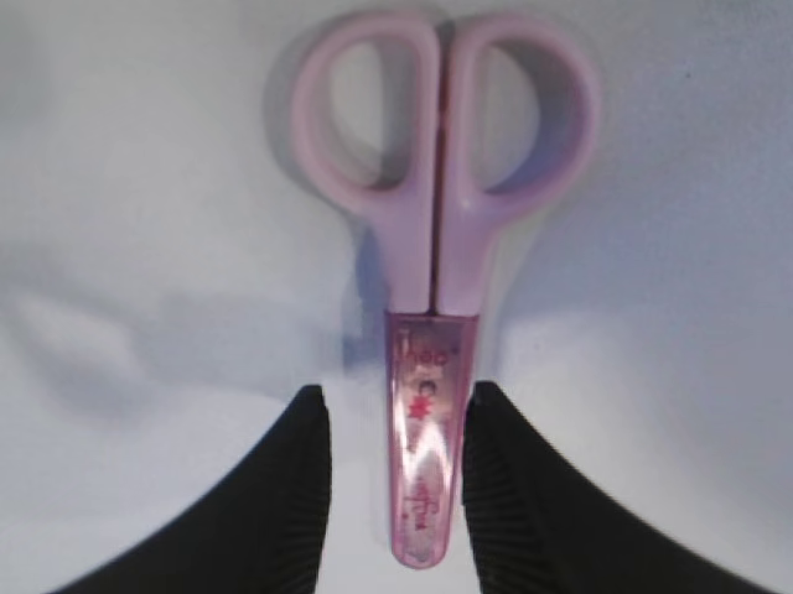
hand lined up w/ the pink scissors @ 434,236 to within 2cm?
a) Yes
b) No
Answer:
b
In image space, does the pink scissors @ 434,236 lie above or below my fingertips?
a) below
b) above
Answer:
b
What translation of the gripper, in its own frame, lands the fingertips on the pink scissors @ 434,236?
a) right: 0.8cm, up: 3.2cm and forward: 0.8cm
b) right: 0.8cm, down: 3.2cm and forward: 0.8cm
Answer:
a
